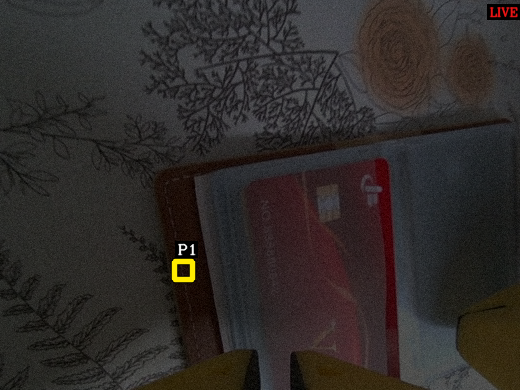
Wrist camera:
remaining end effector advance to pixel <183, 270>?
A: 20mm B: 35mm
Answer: A: 20mm
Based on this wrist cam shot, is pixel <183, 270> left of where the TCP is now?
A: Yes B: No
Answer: A: Yes
